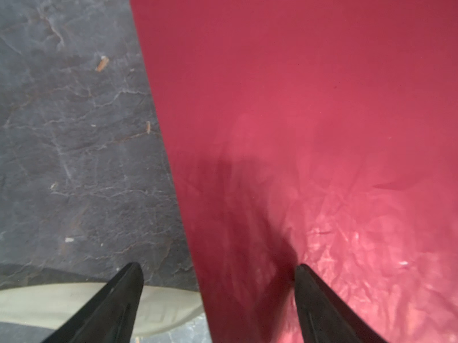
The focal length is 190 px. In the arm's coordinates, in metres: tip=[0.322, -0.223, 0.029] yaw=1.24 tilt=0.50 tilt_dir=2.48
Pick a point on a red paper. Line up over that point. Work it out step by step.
Red paper: at (323, 104)
Spot straight below the gripper: (211, 264)
Gap right in the picture ≈ 0.057 m
Gap up in the picture ≈ 0.082 m
Picture right, in the arm's axes = (cos(yaw), sin(yaw)) = (cos(1.24), sin(1.24)) = (0.325, 0.946)
Picture up, in the arm's axes = (-sin(yaw), cos(yaw)) = (-0.946, 0.325)
Move = gap right × picture right + gap up × picture up = 0.057 × (0.325, 0.946) + 0.082 × (-0.946, 0.325) = (-0.059, 0.081) m
New position = tip + move = (0.322, -0.223) + (-0.059, 0.081) = (0.263, -0.142) m
Length of the move = √((-0.059)² + 0.081²) = 0.100 m
Lined up before the move (within 0.02 m)? 0.100 ≥ 0.02, so no
